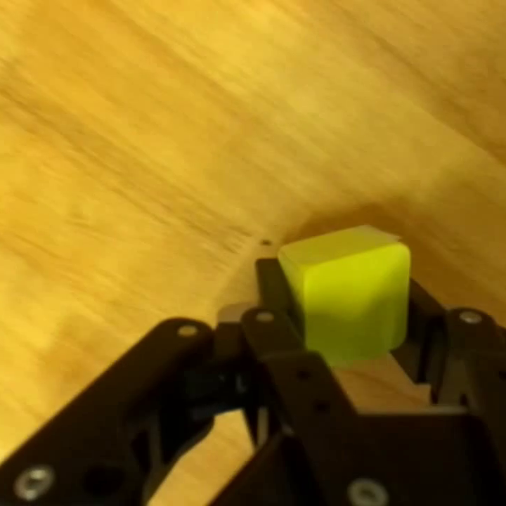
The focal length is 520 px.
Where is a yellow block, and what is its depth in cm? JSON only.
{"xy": [344, 266], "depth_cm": 14.0}
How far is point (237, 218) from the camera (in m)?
0.213
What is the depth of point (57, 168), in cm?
22.8
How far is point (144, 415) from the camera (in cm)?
9.7
